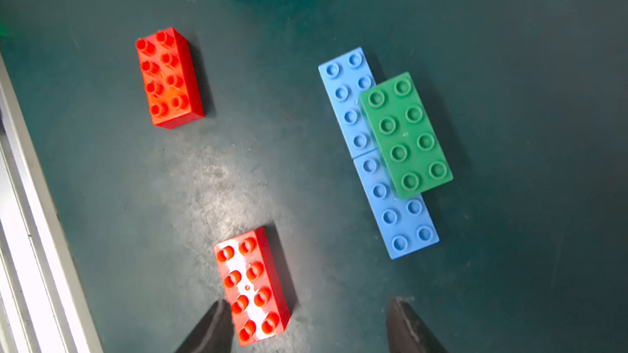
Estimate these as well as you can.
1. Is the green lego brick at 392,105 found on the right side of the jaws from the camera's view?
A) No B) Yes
B
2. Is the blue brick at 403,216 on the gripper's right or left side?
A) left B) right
B
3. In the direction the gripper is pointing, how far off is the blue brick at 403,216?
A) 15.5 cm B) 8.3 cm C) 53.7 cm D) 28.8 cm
B
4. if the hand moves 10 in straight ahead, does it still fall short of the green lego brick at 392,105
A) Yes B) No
B
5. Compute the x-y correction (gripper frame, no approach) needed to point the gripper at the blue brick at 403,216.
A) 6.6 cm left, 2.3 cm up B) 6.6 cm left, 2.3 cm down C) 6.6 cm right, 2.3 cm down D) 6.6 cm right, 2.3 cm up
C
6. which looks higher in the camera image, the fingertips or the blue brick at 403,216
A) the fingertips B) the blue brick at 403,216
B
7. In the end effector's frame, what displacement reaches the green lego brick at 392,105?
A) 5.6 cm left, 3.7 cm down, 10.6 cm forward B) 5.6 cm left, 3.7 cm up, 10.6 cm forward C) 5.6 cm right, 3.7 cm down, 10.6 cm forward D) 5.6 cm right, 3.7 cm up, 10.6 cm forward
D
